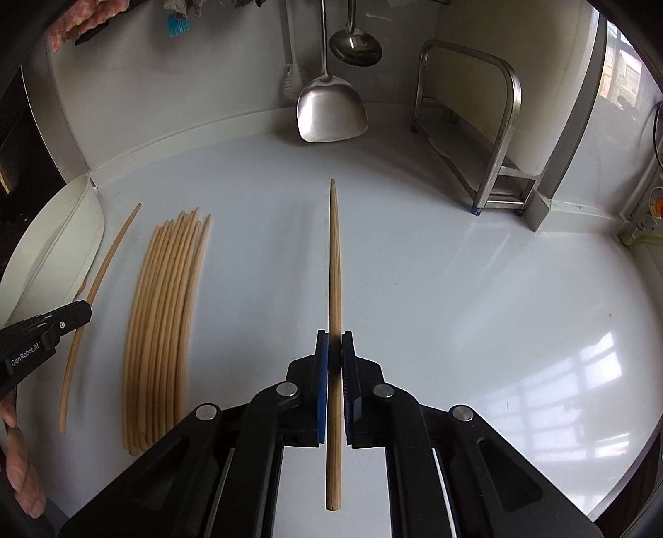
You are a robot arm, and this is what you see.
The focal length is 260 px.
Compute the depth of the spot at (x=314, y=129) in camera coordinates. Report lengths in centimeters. 29.4cm
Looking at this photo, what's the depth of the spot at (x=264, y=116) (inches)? 13.2in
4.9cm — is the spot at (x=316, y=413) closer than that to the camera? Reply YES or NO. NO
